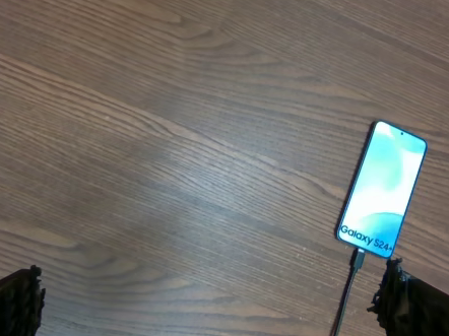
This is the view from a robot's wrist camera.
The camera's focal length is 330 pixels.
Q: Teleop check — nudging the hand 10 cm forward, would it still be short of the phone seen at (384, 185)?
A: yep
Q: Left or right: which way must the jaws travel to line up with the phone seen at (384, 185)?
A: right
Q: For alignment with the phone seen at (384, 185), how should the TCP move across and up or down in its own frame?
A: 22.3 cm to the right / 11.8 cm down
